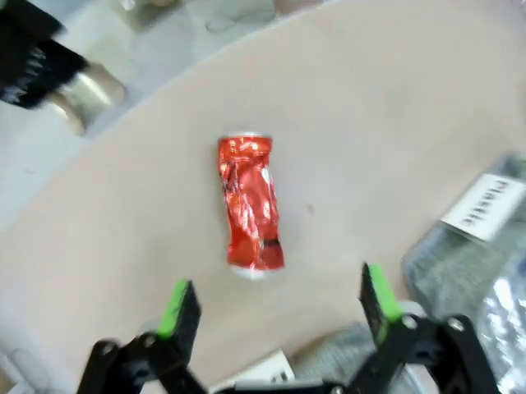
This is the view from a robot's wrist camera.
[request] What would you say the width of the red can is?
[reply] approx. 0.042 m
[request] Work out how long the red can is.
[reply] approx. 0.121 m
